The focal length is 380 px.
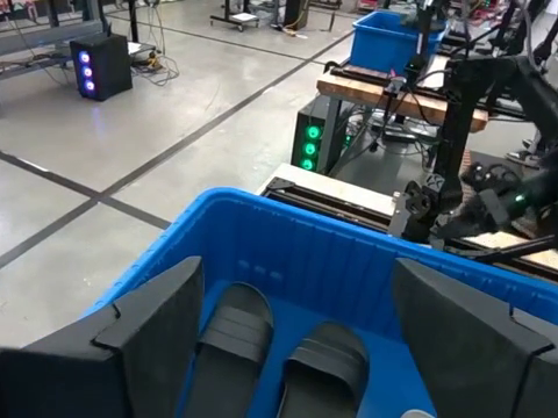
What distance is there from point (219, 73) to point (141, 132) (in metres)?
1.636

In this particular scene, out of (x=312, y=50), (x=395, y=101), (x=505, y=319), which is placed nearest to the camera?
(x=505, y=319)

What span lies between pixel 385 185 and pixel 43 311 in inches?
77.10

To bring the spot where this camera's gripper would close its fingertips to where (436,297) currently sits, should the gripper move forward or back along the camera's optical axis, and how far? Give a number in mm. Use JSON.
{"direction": "back", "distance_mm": 26}

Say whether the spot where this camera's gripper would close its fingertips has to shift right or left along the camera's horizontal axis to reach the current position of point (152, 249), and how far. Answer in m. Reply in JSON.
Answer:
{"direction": "left", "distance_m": 0.182}

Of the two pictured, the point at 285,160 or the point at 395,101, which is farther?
the point at 285,160

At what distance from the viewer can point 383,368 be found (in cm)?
61.3

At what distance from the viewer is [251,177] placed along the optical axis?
2.648m

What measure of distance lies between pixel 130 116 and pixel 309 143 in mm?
1716

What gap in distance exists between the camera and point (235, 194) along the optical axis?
2.057 ft

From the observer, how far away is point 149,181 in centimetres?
250.0

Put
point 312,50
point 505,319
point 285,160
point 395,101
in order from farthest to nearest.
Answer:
point 312,50 > point 285,160 > point 395,101 > point 505,319

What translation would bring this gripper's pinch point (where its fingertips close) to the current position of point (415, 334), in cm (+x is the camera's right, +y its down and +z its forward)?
(2.6, 1.1, -1.6)

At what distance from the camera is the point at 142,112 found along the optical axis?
3347 millimetres

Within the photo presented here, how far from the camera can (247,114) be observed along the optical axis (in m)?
3.503

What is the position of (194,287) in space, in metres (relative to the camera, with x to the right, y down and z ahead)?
(-0.021, 0.020, 0.093)

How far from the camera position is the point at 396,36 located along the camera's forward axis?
189.2 centimetres

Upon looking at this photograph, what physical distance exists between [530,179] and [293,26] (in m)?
6.168

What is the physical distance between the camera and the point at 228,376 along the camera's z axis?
0.465m

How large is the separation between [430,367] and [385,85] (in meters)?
1.923

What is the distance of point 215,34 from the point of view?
18.584 ft

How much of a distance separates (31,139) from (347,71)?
238.6 cm

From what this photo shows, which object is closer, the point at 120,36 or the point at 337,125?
the point at 337,125

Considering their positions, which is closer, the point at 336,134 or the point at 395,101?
the point at 395,101

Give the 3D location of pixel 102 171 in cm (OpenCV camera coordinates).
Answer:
(-120.8, -25.9, 255.6)

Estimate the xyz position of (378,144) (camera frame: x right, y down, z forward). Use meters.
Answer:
(0.731, -0.474, 2.786)

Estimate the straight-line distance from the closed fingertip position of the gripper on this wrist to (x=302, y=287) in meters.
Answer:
0.567
